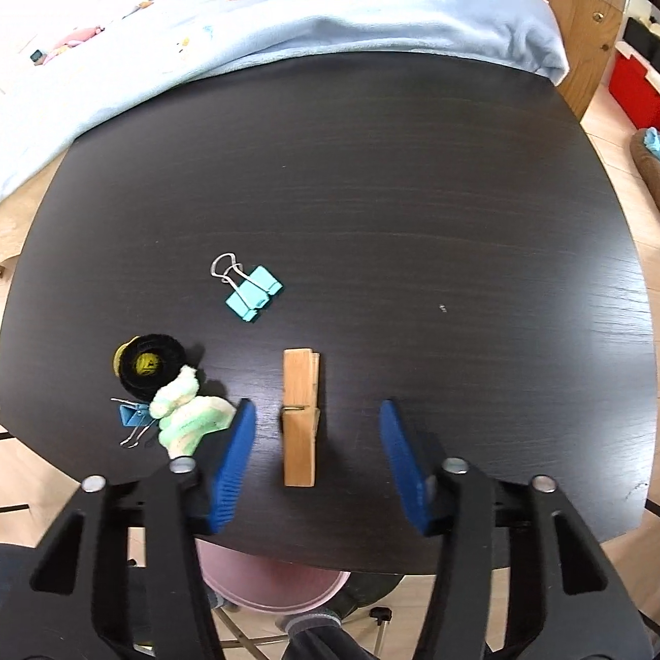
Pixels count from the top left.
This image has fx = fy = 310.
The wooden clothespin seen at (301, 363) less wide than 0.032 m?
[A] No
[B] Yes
B
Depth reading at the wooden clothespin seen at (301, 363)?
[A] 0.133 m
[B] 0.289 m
A
